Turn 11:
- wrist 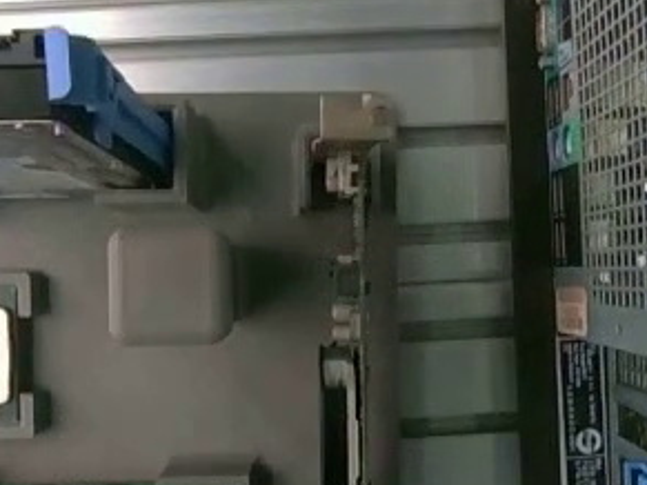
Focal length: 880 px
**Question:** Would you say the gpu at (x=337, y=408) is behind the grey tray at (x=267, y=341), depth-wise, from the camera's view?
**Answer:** No

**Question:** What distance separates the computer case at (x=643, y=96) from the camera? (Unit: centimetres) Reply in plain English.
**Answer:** The camera is 24.7 centimeters from the computer case at (x=643, y=96).

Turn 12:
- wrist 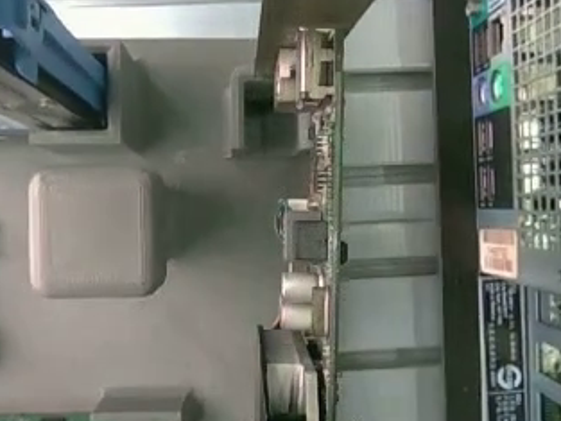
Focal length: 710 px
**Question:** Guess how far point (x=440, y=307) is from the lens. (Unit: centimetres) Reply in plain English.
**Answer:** Maybe 29.5 centimeters.

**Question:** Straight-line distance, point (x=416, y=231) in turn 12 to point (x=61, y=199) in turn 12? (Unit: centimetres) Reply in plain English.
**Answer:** Straight line: 18.6 centimeters.

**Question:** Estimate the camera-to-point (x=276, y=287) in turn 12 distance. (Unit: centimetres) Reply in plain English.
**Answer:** Roughly 29.7 centimeters.

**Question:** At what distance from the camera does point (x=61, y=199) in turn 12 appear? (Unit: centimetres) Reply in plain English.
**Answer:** Point (x=61, y=199) in turn 12 sits about 15.4 centimeters away.

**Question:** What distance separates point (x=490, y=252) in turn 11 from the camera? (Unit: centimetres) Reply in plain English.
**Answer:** Estimated at 36.2 centimeters.

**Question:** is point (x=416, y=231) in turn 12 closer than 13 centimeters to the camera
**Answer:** No

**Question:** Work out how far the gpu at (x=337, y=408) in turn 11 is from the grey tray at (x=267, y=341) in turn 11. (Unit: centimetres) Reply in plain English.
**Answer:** About 8.3 centimeters.

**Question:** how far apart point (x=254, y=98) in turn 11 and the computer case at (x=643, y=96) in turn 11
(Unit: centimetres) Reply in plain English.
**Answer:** They're about 16.4 centimeters apart.

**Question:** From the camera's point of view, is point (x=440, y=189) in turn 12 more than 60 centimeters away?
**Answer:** No

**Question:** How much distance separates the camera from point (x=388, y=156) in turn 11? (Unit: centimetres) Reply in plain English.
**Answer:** 35.7 centimeters.

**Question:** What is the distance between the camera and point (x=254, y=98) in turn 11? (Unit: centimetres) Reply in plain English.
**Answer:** I'd estimate 35.9 centimeters.

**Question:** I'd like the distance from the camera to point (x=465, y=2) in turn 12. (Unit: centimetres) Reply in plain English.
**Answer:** 28.8 centimeters from the camera.

